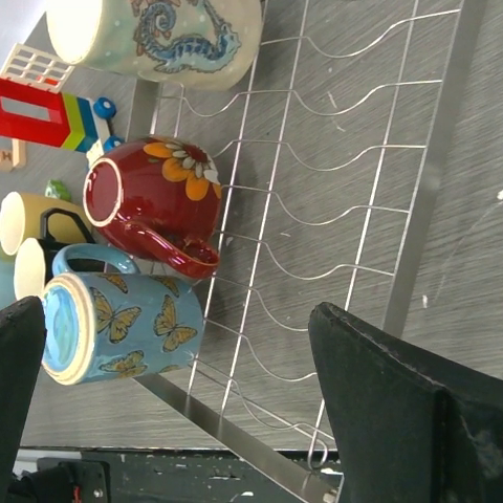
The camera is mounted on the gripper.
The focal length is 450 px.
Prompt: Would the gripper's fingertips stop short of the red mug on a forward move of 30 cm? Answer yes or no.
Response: no

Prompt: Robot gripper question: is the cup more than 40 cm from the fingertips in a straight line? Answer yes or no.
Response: no

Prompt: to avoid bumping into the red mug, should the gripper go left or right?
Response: right

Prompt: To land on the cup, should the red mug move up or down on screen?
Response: up

